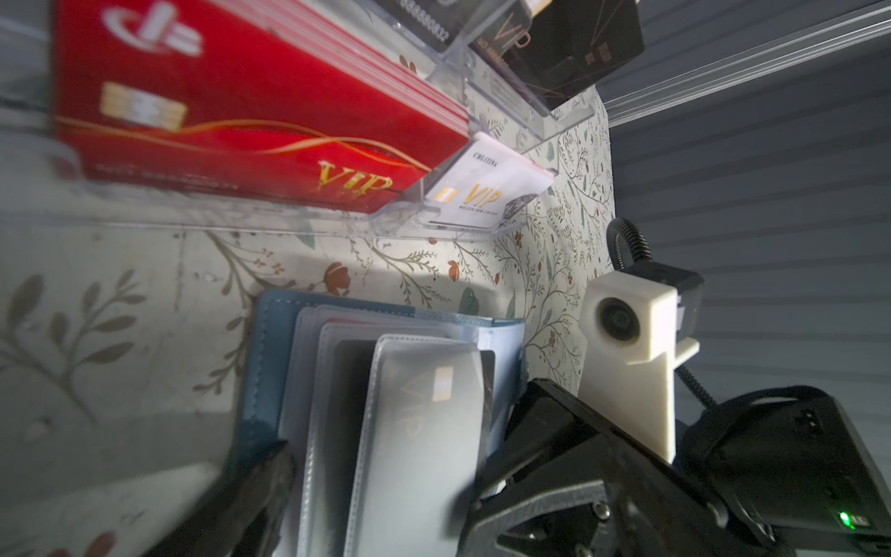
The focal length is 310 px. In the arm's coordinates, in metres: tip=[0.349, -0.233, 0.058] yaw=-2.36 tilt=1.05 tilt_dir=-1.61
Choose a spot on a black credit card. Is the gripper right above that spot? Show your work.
Black credit card: pixel (429, 405)
Going straight down, the gripper lands at: (406, 449)
Gap right in the picture ≈ 0.008 m
Gap up in the picture ≈ 0.012 m
Picture right, in the arm's axes = (cos(yaw), sin(yaw)) = (cos(-2.36), sin(-2.36)) = (-0.710, -0.704)
Picture up, in the arm's axes = (-sin(yaw), cos(yaw)) = (0.704, -0.710)
Move = gap right × picture right + gap up × picture up = 0.008 × (-0.710, -0.704) + 0.012 × (0.704, -0.710) = (0.003, -0.014) m
New position = tip + move = (0.349, -0.233) + (0.003, -0.014) = (0.352, -0.247) m
Distance to move = √(0.003² + (-0.014)²) = 0.014 m
Lined up (within 0.02 m)? 0.014 < 0.02, so yes
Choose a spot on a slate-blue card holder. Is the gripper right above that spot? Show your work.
Slate-blue card holder: pixel (262, 367)
Going straight down, the gripper lands at: (406, 449)
Gap right in the picture ≈ -0.038 m
Gap up in the picture ≈ 0.026 m
Picture right, in the arm's axes = (cos(yaw), sin(yaw)) = (cos(-2.36), sin(-2.36)) = (-0.710, -0.704)
Picture up, in the arm's axes = (-sin(yaw), cos(yaw)) = (0.704, -0.710)
Move = gap right × picture right + gap up × picture up = -0.038 × (-0.710, -0.704) + 0.026 × (0.704, -0.710) = (0.045, 0.008) m
New position = tip + move = (0.349, -0.233) + (0.045, 0.008) = (0.394, -0.225) m
Distance to move = √(0.045² + 0.008²) = 0.046 m
Lined up (within 0.02 m)? 0.046 ≥ 0.02, so no
